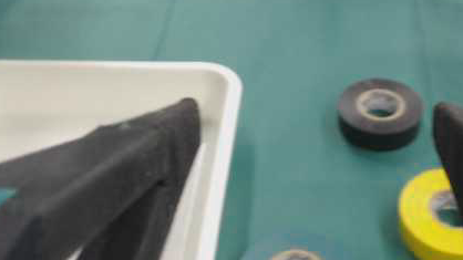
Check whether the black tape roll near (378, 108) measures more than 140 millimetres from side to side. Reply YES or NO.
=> NO
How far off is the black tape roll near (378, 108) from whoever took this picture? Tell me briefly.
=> Somewhere near 571 millimetres.
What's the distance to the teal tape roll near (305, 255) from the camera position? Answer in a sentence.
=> I'd estimate 446 millimetres.
